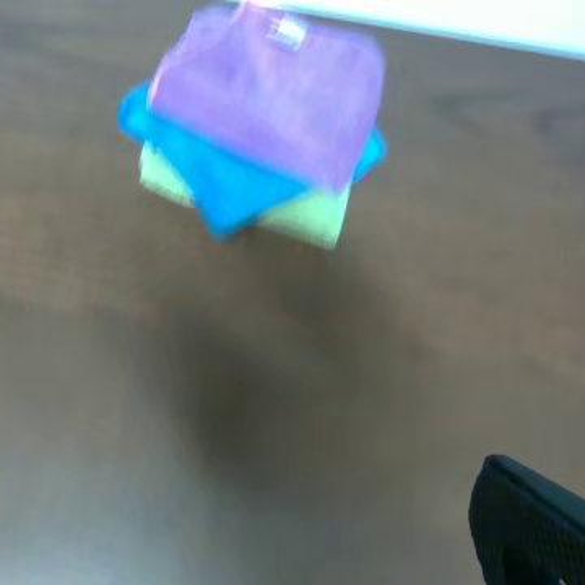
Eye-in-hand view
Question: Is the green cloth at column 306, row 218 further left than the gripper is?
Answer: No.

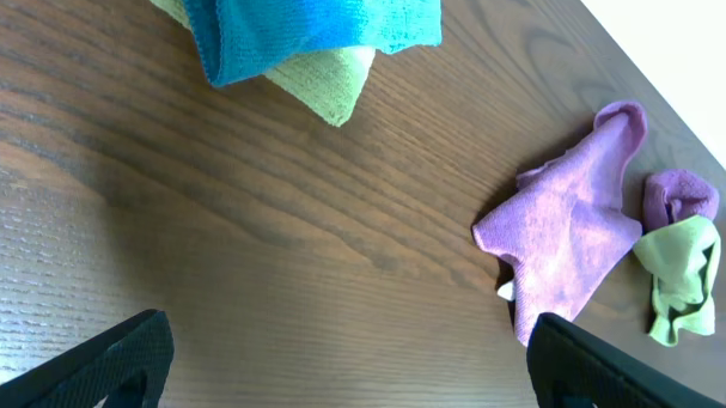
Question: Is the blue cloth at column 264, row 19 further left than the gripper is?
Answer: Yes.

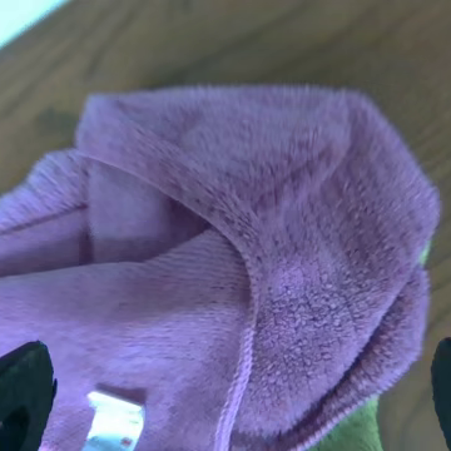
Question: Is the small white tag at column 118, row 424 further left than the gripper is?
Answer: Yes.

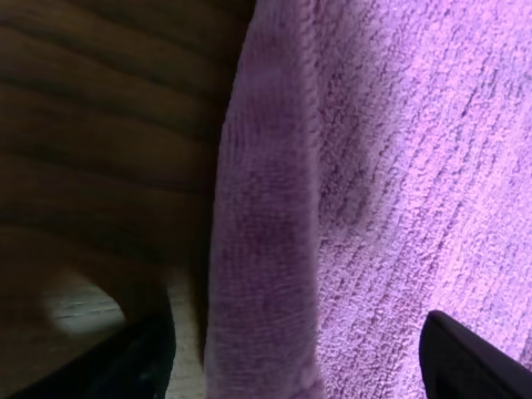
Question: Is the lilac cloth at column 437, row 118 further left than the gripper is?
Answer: No.

